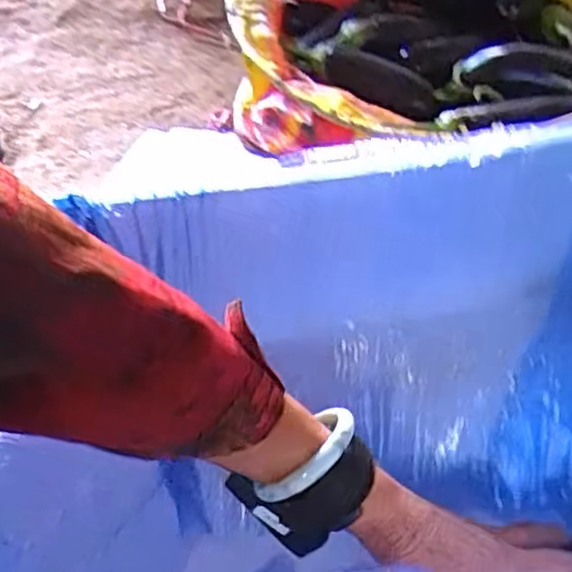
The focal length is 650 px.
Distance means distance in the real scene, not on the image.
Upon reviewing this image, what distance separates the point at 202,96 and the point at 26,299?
37.17 inches

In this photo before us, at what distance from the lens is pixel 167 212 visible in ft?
1.429

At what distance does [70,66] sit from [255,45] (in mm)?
414

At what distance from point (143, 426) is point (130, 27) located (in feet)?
3.765

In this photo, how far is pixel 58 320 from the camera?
0.252 m

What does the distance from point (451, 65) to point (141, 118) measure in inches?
19.39

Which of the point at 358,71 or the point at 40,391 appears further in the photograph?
the point at 358,71

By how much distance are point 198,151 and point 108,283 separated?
806 mm

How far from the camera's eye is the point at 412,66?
96.7 centimetres

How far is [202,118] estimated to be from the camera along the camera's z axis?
108.5cm

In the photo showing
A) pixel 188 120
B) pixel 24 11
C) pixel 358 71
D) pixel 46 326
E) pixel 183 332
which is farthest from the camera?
pixel 24 11

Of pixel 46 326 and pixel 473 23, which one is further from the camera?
pixel 473 23

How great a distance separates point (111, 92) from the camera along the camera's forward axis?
116.0cm

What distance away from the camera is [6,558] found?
0.953ft

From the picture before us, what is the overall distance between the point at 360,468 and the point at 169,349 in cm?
12.6

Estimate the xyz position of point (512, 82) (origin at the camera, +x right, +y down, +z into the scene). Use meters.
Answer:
(0.298, -0.262, 0.864)

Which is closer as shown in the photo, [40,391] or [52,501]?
[40,391]

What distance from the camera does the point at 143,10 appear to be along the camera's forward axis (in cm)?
131.2

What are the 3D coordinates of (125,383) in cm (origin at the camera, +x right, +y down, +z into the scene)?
(-6.7, 4.2, 27.7)

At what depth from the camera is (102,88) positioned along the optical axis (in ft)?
3.830

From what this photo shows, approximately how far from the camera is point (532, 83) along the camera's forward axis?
85.7cm

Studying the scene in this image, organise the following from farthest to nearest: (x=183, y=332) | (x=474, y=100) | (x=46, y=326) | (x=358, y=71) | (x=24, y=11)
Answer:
(x=24, y=11)
(x=358, y=71)
(x=474, y=100)
(x=183, y=332)
(x=46, y=326)

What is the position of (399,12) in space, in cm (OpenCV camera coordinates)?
(17.5, -40.6, 103.0)
